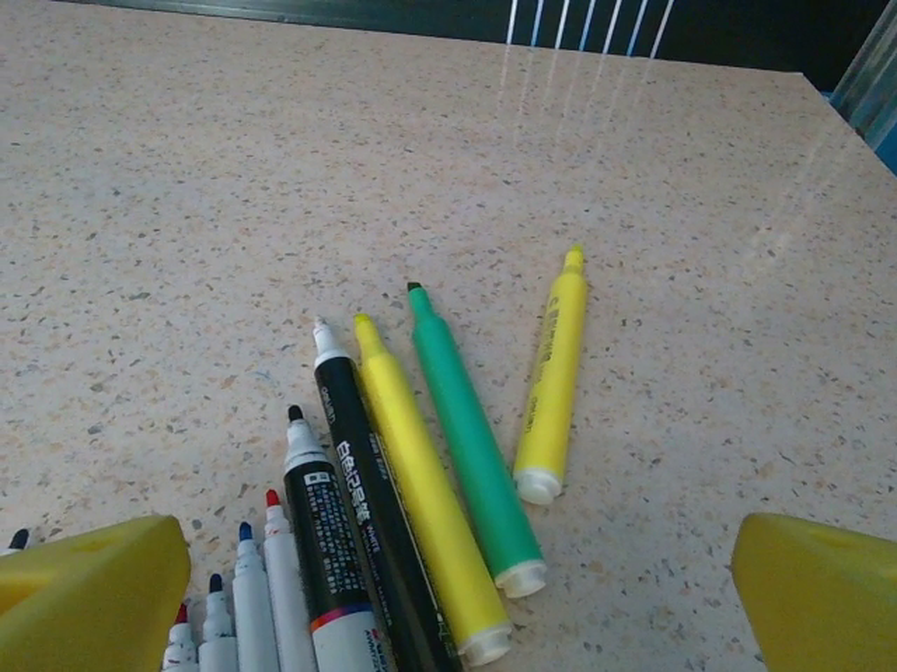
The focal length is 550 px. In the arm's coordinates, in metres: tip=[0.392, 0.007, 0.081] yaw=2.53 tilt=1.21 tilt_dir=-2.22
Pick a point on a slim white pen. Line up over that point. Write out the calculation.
Slim white pen: pixel (257, 647)
Going straight down, the gripper lands at: (435, 635)
Gap right in the picture ≈ -0.043 m
Gap up in the picture ≈ -0.002 m
Picture right, in the arm's axes = (cos(yaw), sin(yaw)) = (cos(2.53), sin(2.53)) = (-0.819, 0.574)
Picture up, in the arm's axes = (-sin(yaw), cos(yaw)) = (-0.574, -0.819)
Move = gap right × picture right + gap up × picture up = -0.043 × (-0.819, 0.574) + (-0.002) × (-0.574, -0.819) = (0.036, -0.023) m
Goal = tip + move = (0.392, 0.007) + (0.036, -0.023) = (0.428, -0.016) m
Length of the move = √(0.036² + (-0.023)²) = 0.043 m
Lined up already (within 0.02 m)? 0.043 ≥ 0.02, so no
